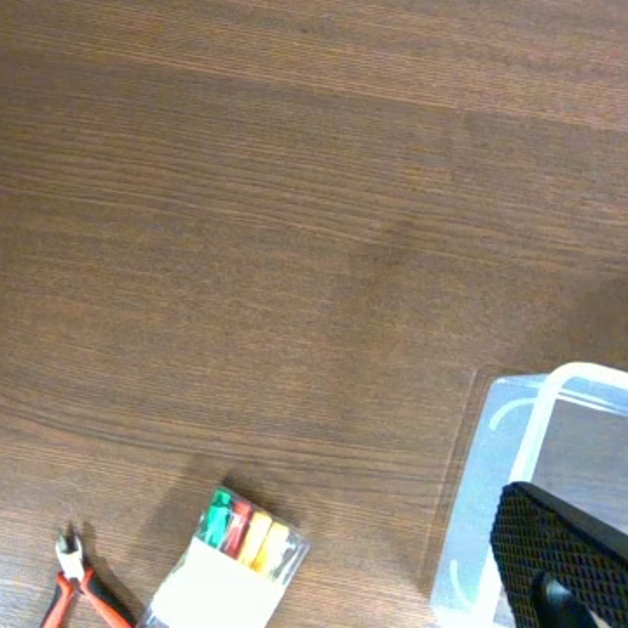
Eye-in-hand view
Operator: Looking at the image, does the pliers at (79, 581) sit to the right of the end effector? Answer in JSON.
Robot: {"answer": false}
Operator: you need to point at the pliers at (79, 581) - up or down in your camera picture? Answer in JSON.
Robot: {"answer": "down"}
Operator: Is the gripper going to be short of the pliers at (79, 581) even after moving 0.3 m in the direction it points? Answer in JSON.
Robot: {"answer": false}
